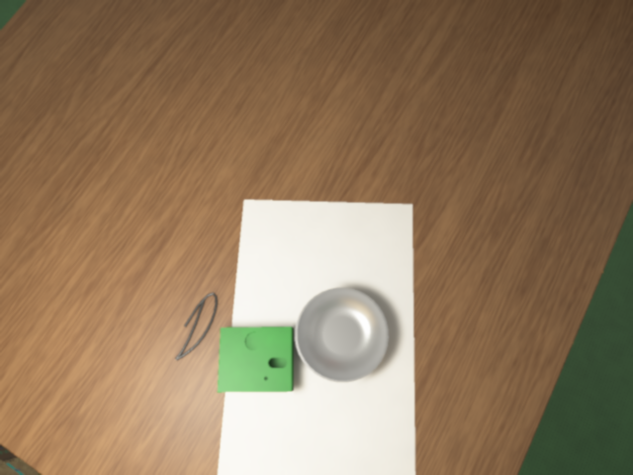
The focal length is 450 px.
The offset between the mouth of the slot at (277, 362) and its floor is 1 inch.
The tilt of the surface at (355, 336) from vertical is 90°.
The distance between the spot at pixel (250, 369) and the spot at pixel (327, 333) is 5 inches.
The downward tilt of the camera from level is 74°.
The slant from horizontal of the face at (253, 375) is 0°.
